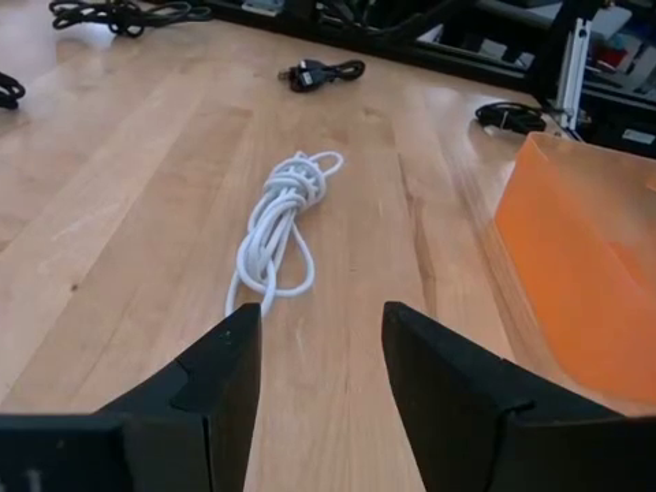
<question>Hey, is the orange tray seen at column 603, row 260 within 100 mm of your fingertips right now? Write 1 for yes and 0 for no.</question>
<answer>0</answer>
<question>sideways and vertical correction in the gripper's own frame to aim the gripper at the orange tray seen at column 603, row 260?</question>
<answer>right by 154 mm, down by 25 mm</answer>
